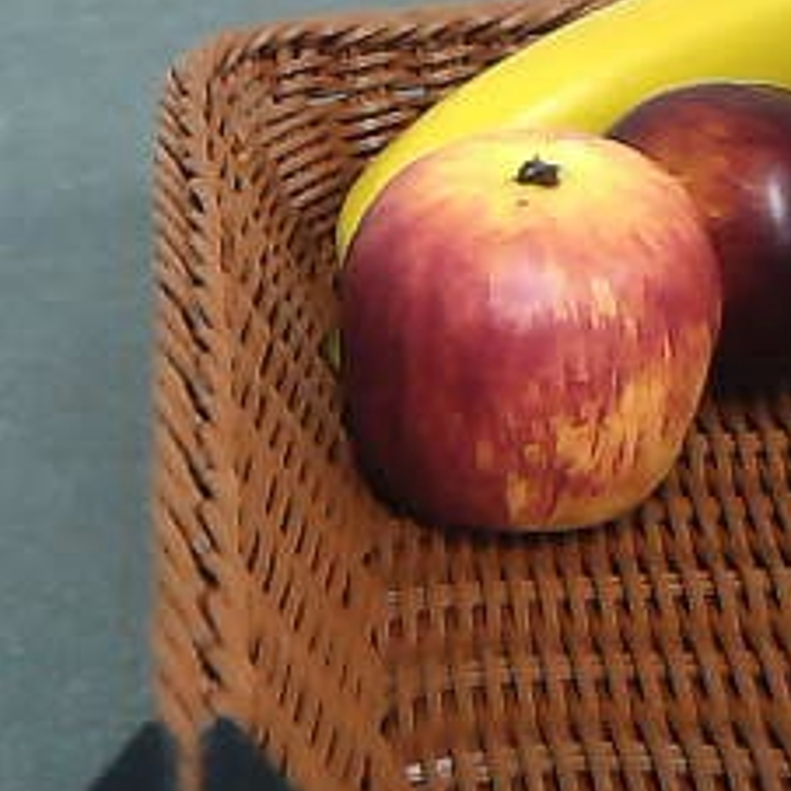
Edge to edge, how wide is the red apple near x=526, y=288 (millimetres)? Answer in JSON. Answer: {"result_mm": 67}
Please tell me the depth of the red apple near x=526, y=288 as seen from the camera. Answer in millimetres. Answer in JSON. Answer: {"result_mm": 273}
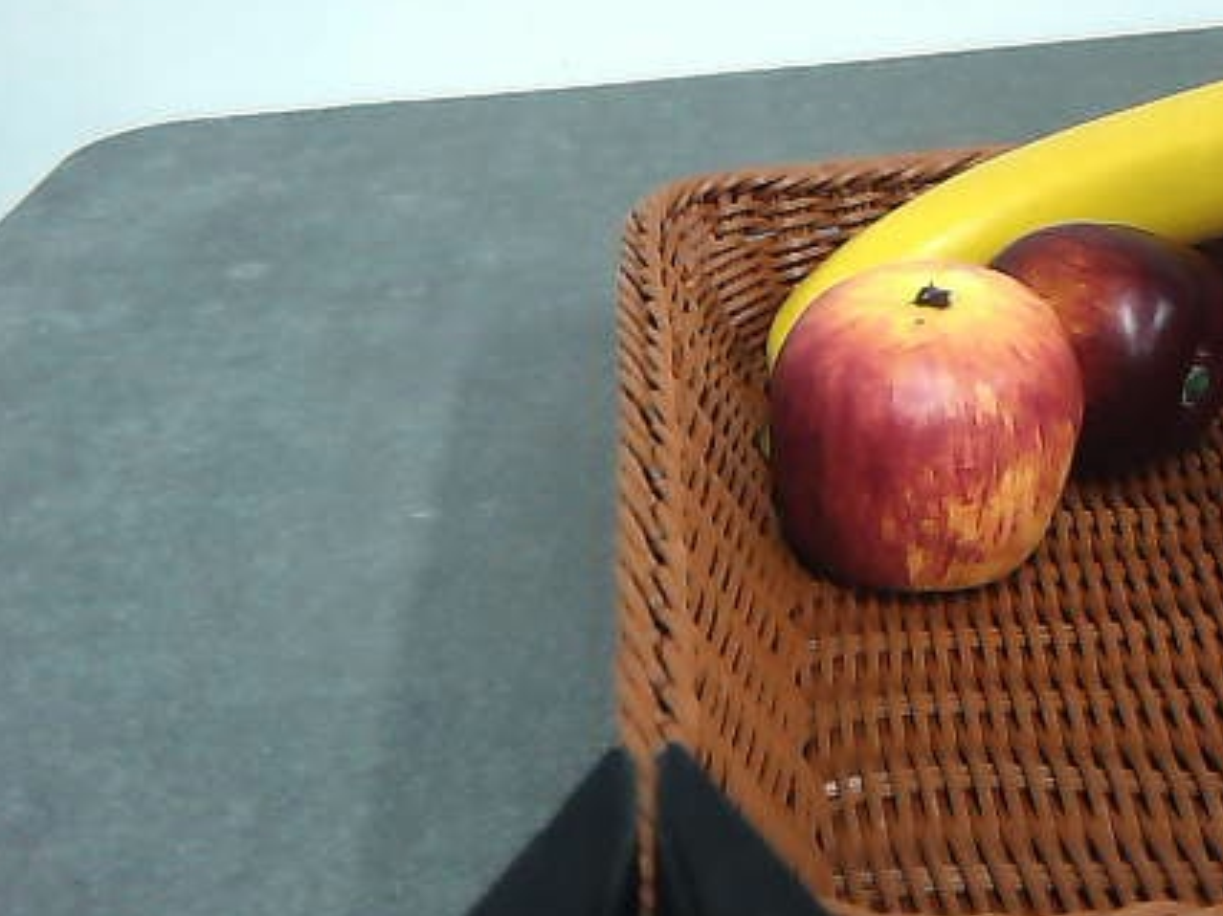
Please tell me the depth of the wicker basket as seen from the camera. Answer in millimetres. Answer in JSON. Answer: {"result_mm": 258}
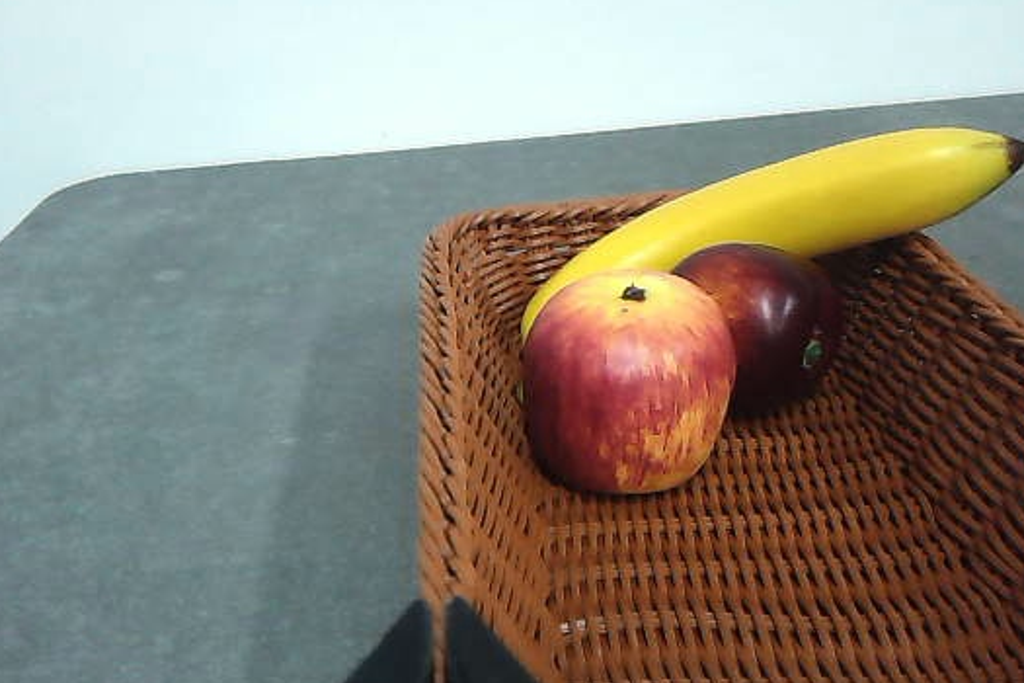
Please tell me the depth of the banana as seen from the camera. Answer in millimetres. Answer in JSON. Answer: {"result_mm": 328}
